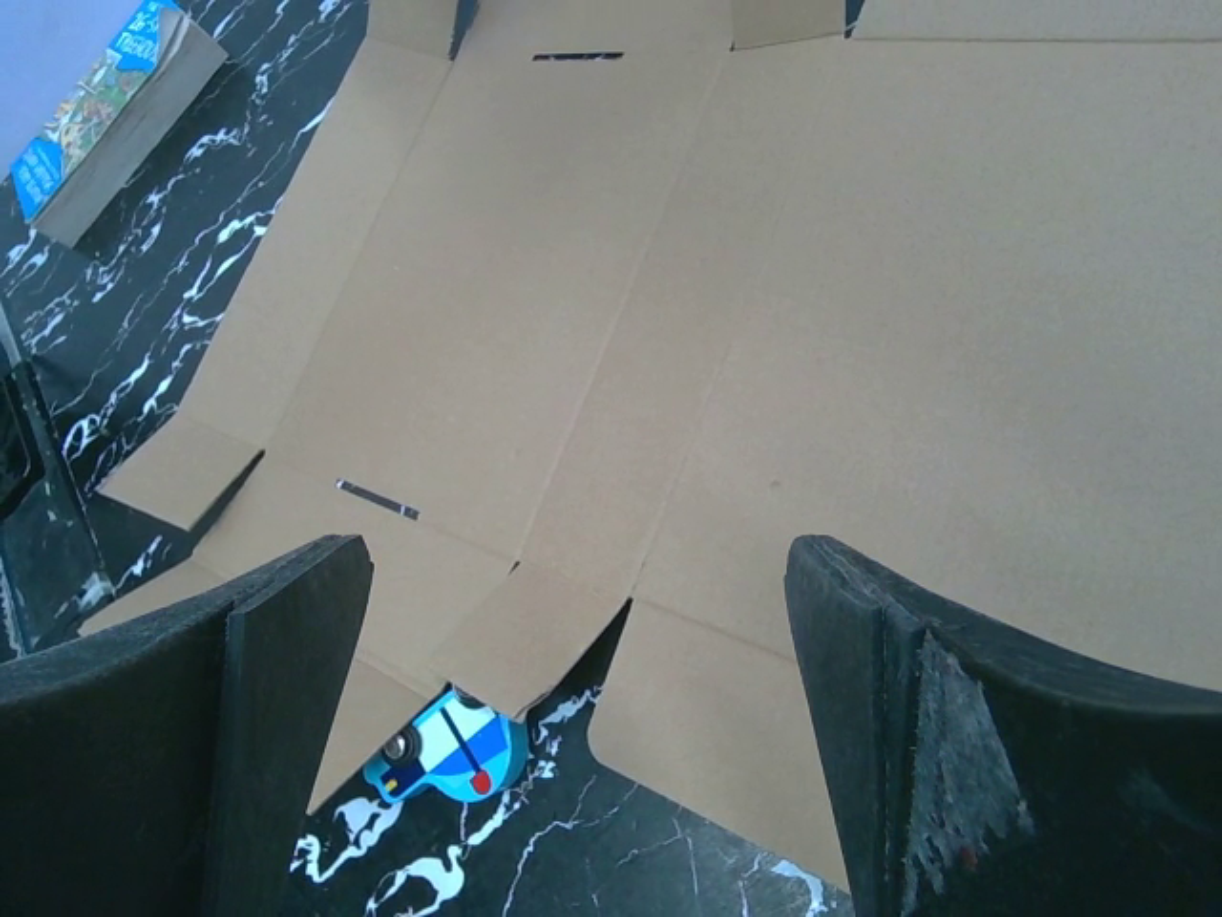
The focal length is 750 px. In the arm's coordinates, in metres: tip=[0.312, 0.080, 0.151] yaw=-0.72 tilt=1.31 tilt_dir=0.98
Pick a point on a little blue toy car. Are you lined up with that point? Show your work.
Little blue toy car: pixel (464, 749)
Where the gripper would land if lowered straight down: (750, 649)
Gap right in the image: about -0.109 m
Gap up in the image: about -0.030 m
Image right, in the arm's axes = (cos(yaw), sin(yaw)) = (cos(-0.72), sin(-0.72)) = (0.752, -0.659)
Image up, in the arm's axes = (-sin(yaw), cos(yaw)) = (0.659, 0.752)
Move = gap right * image right + gap up * image up = -0.109 * (0.752, -0.659) + (-0.030) * (0.659, 0.752) = (-0.102, 0.049) m
Target = tip + move = (0.312, 0.080) + (-0.102, 0.049) = (0.210, 0.129) m
Length of the move = sqrt((-0.102)^2 + 0.049^2) = 0.113 m
Lined up (within 0.02 m)? 0.113 >= 0.02, so no
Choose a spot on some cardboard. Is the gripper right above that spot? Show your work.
Cardboard: pixel (652, 316)
Where the gripper would land if lowered straight down: (750, 649)
Gap right in the image: about -0.030 m
Gap up in the image: about 0.144 m
Image right, in the arm's axes = (cos(yaw), sin(yaw)) = (cos(-0.72), sin(-0.72)) = (0.752, -0.659)
Image up, in the arm's axes = (-sin(yaw), cos(yaw)) = (0.659, 0.752)
Move = gap right * image right + gap up * image up = -0.030 * (0.752, -0.659) + 0.144 * (0.659, 0.752) = (0.072, 0.128) m
Target = tip + move = (0.312, 0.080) + (0.072, 0.128) = (0.384, 0.208) m
Length of the move = sqrt(0.072^2 + 0.128^2) = 0.147 m
Lined up (within 0.02 m)? 0.147 >= 0.02, so no
